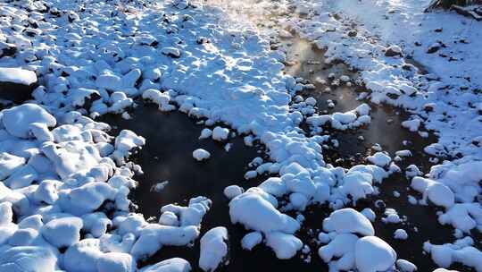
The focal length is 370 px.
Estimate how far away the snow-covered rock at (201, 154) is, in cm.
632.8
